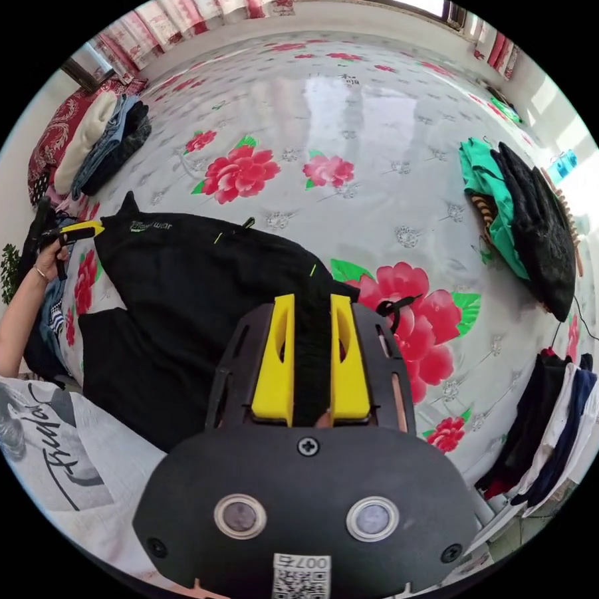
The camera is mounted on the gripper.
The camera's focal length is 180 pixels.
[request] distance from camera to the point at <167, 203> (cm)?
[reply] 26.6 centimeters
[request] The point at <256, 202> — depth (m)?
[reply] 0.244 meters
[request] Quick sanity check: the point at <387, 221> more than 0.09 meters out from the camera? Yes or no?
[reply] Yes
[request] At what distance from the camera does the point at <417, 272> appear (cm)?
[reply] 21.0 centimeters
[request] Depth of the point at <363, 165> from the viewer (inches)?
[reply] 9.2 inches
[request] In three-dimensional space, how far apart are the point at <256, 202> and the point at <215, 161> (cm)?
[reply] 14.5 centimeters
